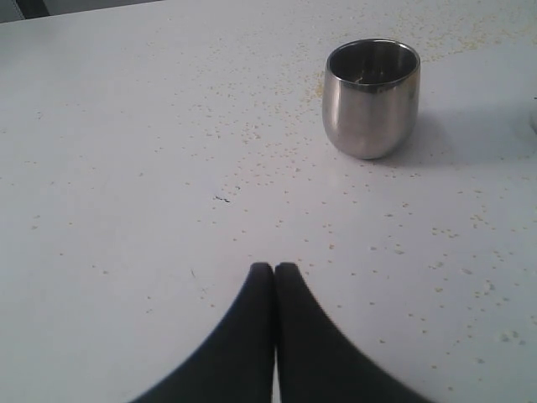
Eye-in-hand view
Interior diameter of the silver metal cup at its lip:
6.0 cm
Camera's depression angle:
47 deg
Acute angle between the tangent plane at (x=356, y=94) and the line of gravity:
15 deg
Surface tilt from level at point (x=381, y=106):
80 deg
